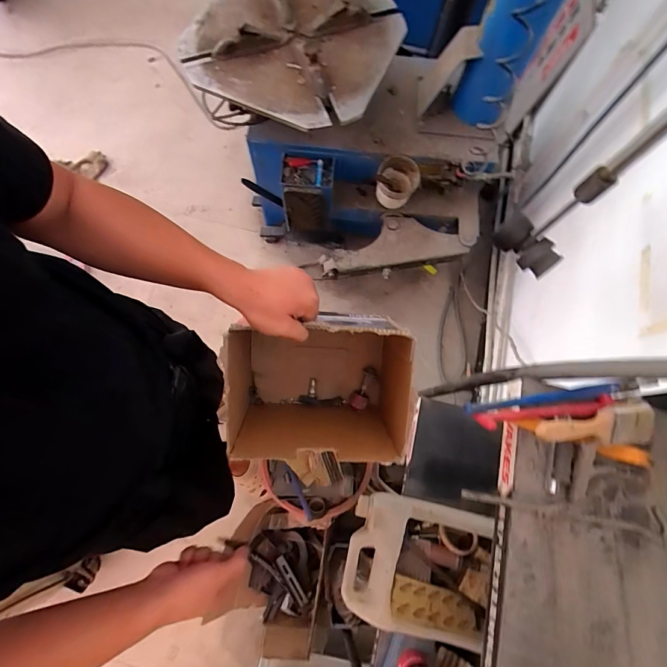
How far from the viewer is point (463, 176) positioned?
1.05 meters

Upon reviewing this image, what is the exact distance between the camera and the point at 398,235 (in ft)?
3.82

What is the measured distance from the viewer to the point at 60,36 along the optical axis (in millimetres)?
1583

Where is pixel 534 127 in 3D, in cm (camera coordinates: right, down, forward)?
(76.5, -78.6, 141.5)

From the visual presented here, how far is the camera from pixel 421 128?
1070 mm

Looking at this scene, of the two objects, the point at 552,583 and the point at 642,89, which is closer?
the point at 552,583

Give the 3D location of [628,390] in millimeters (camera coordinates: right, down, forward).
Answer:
(418, 81, 526)

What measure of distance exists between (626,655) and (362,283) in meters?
1.16

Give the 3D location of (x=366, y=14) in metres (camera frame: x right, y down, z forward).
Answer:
(0.084, -0.800, 0.929)

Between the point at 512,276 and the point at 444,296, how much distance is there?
0.862 feet

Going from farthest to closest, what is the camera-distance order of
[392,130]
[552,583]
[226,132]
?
[226,132]
[392,130]
[552,583]

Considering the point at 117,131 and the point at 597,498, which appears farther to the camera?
the point at 117,131

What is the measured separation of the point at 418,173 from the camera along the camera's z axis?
1.08 meters

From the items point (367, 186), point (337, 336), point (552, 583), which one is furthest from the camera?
point (367, 186)

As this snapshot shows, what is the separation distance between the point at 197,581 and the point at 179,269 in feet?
1.23

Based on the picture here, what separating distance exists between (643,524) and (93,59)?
227.6 cm

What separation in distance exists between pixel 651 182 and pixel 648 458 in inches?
23.21

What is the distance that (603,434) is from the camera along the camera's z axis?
0.48 meters

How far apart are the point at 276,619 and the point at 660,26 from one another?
1.82 metres

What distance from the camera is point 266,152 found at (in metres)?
1.09

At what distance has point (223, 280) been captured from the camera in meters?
0.44

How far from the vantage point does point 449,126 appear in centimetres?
105.9

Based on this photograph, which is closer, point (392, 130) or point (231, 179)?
point (392, 130)
